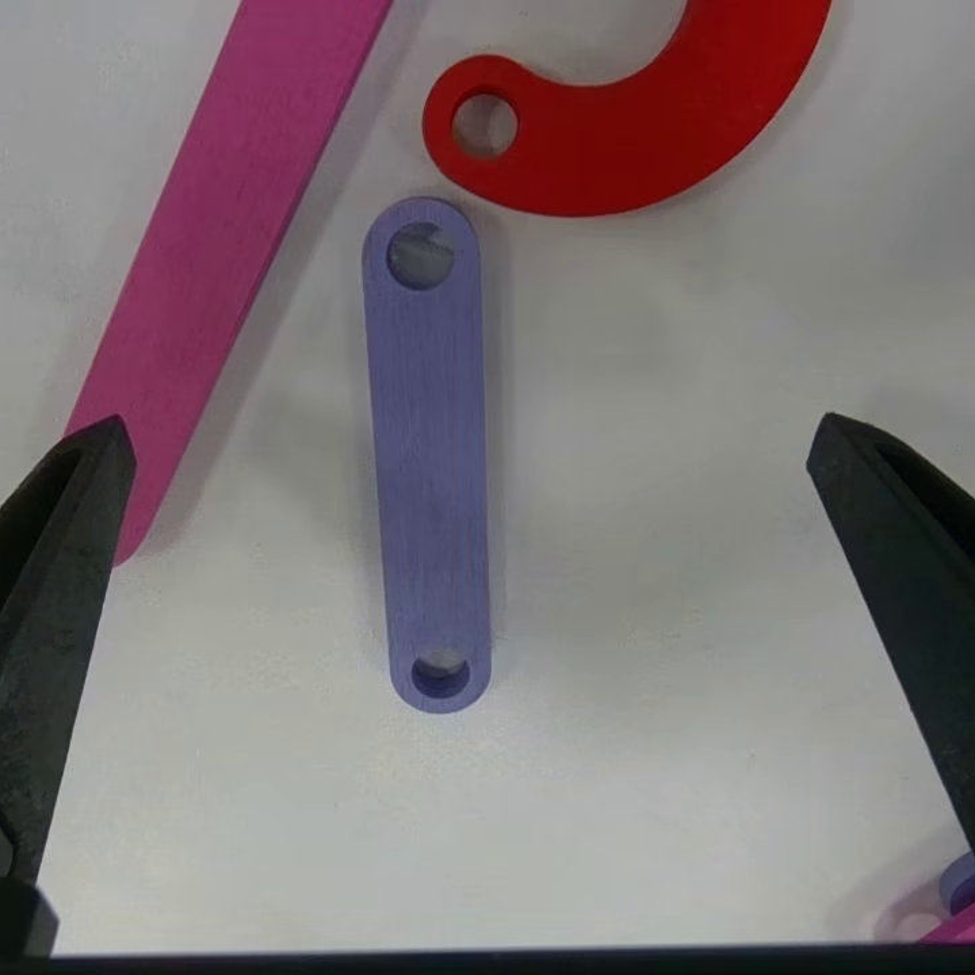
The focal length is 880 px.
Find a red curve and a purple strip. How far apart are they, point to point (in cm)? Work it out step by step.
Red curve: at (638, 122), depth ≈ 12.6 cm
Purple strip: at (427, 461), depth ≈ 14.3 cm
Offset across the image ≈ 5.7 cm
Depth offset = 14.3 - 12.6 = 1.7 cm
Distance = sqrt(offset across the image^2 + depth offset^2) = sqrt(5.7^2 + 1.7^2) = 5.9 cm
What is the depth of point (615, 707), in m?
0.164
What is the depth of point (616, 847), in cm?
17.4
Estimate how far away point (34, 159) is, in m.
0.132
